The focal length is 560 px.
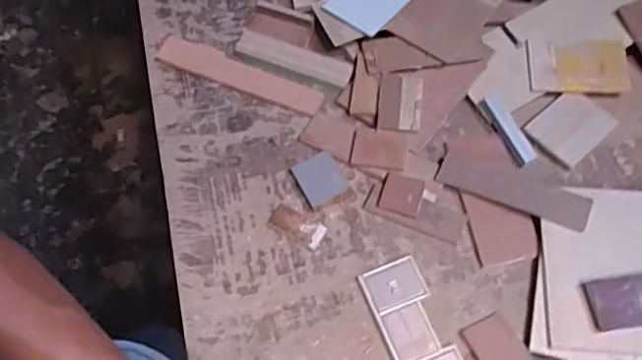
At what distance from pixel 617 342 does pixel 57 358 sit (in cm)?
53.1

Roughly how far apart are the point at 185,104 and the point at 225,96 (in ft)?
0.177

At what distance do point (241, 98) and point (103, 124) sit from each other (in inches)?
40.83

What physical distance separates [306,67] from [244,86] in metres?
0.088

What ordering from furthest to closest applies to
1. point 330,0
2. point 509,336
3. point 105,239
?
point 105,239 → point 330,0 → point 509,336

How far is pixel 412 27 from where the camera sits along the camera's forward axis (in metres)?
0.742

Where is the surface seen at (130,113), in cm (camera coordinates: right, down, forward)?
(-57.1, -19.9, 166.4)

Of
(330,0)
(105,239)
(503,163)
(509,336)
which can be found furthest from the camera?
(105,239)

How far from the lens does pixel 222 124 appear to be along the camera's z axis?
72.6 centimetres

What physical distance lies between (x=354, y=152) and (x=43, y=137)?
128.7 cm

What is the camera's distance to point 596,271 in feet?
2.016

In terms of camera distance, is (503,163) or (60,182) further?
(60,182)

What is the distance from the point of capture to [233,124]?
0.724 meters

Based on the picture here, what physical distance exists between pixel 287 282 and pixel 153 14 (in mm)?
452

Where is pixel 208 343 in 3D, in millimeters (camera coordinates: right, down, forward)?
(-123, 178, 603)

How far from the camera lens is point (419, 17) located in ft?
2.460

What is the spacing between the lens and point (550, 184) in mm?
676

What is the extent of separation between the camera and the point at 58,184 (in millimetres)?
1549

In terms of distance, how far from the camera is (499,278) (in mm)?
632

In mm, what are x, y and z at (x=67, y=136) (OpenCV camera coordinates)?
(-748, -129, 1637)

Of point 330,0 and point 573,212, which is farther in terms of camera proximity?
point 330,0

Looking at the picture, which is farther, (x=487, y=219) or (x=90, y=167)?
(x=90, y=167)

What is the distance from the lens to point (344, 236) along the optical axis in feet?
2.159
